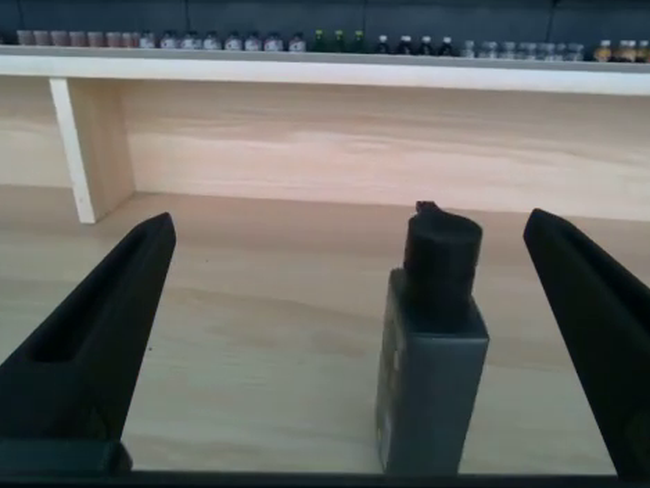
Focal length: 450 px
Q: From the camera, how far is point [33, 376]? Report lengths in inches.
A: Around 2.7 in
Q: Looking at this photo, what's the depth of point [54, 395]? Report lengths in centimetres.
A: Around 6.7 cm
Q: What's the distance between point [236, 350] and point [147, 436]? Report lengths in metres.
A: Around 0.097 m
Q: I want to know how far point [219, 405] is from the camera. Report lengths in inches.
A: Around 12.1 in
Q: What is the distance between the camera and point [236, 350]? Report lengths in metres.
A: Around 0.362 m
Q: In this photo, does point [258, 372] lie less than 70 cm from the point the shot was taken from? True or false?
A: True
